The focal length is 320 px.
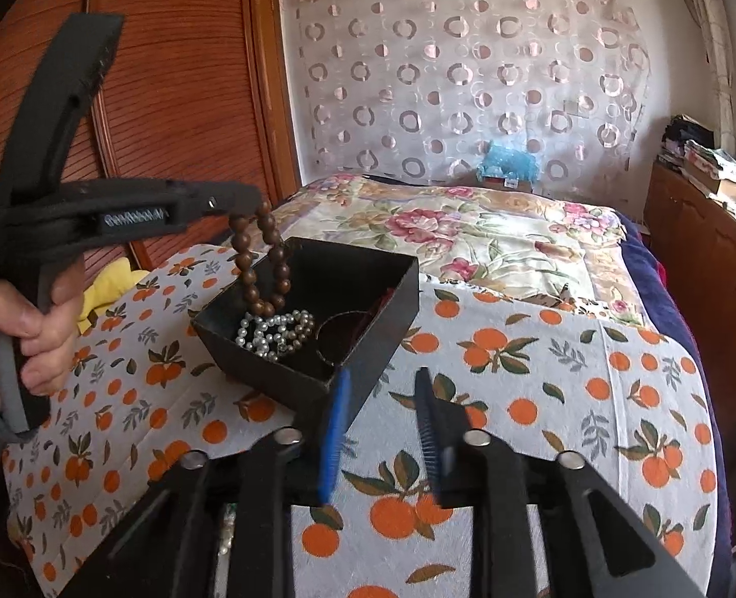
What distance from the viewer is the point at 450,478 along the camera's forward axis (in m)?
0.064

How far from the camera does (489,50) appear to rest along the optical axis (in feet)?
4.245

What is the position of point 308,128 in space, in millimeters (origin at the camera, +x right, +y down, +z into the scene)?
(-443, -1239, 2023)

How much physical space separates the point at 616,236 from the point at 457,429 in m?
1.225

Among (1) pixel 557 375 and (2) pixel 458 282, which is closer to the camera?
(1) pixel 557 375

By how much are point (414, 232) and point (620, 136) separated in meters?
1.522

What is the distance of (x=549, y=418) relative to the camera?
0.171 metres

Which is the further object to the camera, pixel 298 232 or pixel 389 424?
pixel 298 232

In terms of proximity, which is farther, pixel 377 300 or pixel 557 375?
pixel 377 300

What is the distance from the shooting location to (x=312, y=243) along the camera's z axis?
0.888 ft

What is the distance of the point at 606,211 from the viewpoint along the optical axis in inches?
38.73

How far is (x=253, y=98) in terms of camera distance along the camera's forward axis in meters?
1.036

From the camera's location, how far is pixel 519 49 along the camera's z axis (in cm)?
121.2

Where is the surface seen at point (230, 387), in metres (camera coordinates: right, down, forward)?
(-0.109, 0.069, 0.224)

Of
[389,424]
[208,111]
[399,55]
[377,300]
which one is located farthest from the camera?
[399,55]

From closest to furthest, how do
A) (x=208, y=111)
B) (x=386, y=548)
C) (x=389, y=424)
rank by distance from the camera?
1. (x=386, y=548)
2. (x=389, y=424)
3. (x=208, y=111)

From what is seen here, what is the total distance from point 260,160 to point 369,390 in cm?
128.3

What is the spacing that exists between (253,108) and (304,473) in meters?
1.372

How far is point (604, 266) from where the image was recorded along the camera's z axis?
0.758 meters

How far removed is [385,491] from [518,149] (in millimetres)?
2001

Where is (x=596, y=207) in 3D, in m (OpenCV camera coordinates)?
(0.948, -0.384, 1.019)

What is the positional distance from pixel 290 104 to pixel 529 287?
209.9cm

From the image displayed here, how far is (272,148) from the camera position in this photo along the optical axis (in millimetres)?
1236
